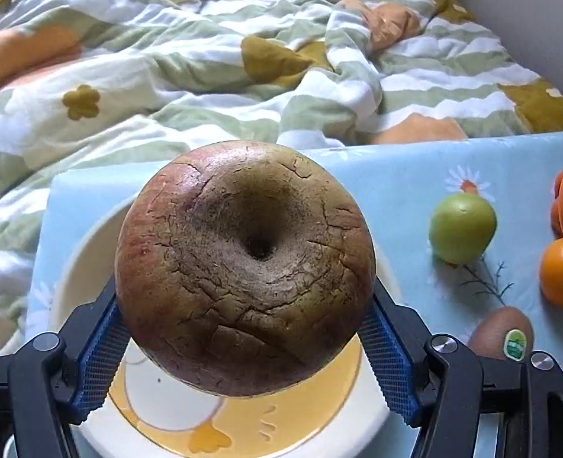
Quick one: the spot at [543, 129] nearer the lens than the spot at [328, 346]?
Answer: No.
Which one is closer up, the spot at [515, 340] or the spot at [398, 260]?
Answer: Between the spot at [515, 340] and the spot at [398, 260], the one more in the foreground is the spot at [515, 340].
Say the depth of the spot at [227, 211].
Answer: The spot at [227, 211] sits 8.2 centimeters from the camera.
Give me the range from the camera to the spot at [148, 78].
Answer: In camera coordinates, the spot at [148, 78] has a depth of 55.3 centimeters.
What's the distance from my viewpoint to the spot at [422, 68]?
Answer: From the lens, the spot at [422, 68] is about 72.4 centimeters away.
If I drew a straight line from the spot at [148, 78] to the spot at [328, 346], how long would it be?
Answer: Taking depth into account, the spot at [148, 78] and the spot at [328, 346] are 59.7 centimeters apart.
